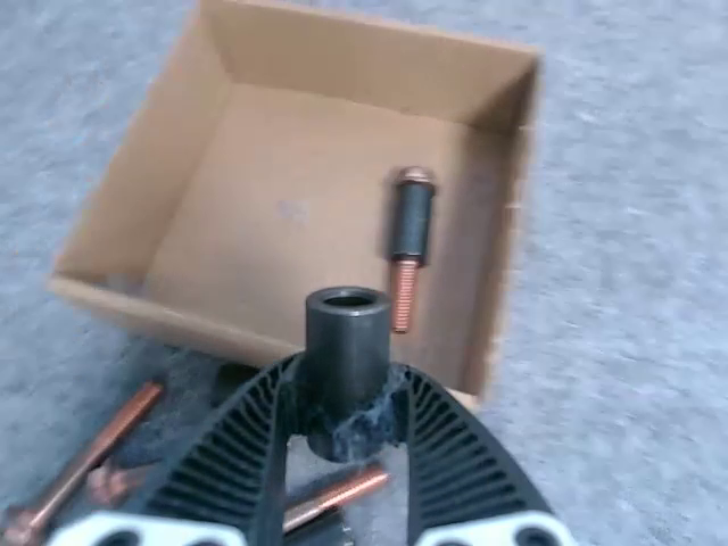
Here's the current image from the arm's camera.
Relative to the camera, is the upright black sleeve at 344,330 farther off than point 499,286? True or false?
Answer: False.
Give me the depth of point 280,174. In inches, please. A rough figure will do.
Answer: 10
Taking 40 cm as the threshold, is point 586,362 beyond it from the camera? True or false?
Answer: False.
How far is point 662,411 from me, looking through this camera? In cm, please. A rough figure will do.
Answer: 21
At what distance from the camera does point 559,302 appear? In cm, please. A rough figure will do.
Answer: 22
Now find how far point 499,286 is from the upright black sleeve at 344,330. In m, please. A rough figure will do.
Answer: 0.09
